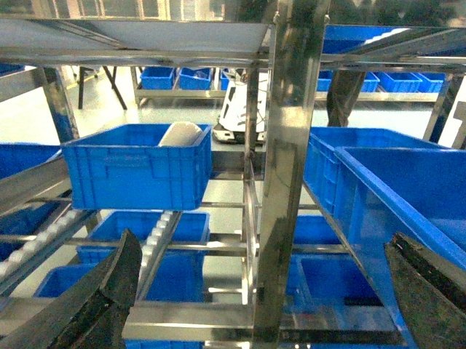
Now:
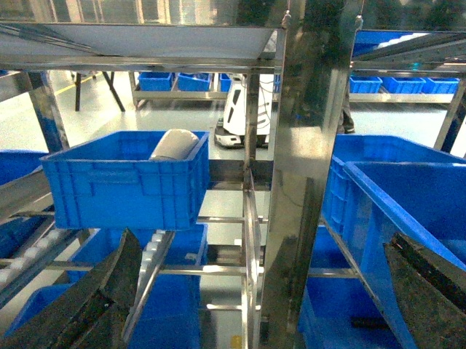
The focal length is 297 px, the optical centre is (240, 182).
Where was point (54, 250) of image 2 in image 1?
[72, 228]
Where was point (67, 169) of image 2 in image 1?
[84, 154]
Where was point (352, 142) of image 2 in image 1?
[345, 133]
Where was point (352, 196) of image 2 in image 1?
[342, 178]
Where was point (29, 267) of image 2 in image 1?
[51, 241]
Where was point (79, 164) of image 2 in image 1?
[96, 149]
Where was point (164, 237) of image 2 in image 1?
[172, 217]
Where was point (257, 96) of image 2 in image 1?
[256, 93]
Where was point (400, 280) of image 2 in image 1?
on the gripper
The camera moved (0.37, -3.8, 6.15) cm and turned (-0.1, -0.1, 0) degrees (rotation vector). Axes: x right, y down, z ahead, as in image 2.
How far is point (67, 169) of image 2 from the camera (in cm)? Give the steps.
In image 1: (84, 154)
Lens distortion: small
Without the rotation = (84, 154) rotated by (0.1, 0.1, 0) degrees = (85, 154)
Disparity in x = 85 - 67 = 18 px
Pixels from centre = 85 - 240 = -155 px
Depth = (focal length * move right - pixels from centre * move ahead) / disparity = (297 * 0.37 - (-155) * 6.15) / 18 = (109.89 - (-953.25)) / 18 = 1063.14 / 18 = 59.1 cm
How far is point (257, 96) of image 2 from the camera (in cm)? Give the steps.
In image 1: (256, 93)
Lens distortion: small
Without the rotation = (256, 93) rotated by (0.1, 0.1, 0) degrees = (257, 92)
Disparity in y = 92 - 96 = -4 px, too small to triangulate
Depth ~ 91.0 cm
